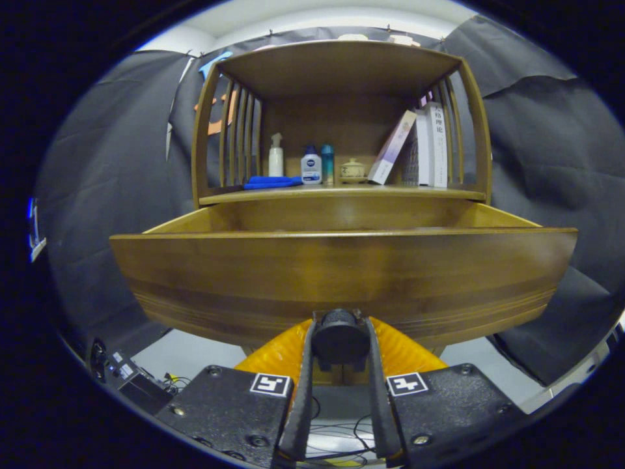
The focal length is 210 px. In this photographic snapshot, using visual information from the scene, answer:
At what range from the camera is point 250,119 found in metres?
0.51

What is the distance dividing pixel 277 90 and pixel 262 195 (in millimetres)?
477

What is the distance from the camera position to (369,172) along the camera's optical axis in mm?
597

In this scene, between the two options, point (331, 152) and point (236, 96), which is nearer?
point (236, 96)

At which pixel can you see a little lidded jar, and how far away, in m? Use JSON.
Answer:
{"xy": [353, 170], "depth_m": 0.551}

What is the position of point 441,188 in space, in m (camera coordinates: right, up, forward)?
(0.248, 0.107, 0.346)

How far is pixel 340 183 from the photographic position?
63.7cm

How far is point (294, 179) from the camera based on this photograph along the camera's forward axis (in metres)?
0.57

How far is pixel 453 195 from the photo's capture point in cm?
28.6

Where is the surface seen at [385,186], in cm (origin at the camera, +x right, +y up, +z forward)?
(13.2, 10.3, 36.2)

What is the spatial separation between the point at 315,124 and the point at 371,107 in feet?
0.66

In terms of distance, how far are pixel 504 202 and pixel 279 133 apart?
96.7cm

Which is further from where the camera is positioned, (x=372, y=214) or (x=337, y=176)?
(x=337, y=176)

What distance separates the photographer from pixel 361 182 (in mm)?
569

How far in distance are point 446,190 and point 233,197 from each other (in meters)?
0.38

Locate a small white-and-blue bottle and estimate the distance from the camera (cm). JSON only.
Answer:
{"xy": [310, 166], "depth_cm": 59.7}

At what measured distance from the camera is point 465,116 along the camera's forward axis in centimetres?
65.4

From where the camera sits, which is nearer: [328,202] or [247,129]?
[328,202]

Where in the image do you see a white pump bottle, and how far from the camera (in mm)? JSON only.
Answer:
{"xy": [276, 156], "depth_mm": 598}

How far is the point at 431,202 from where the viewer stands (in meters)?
0.34

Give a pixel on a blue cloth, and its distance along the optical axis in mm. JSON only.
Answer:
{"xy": [271, 182], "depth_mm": 527}

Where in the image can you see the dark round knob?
(340, 333)
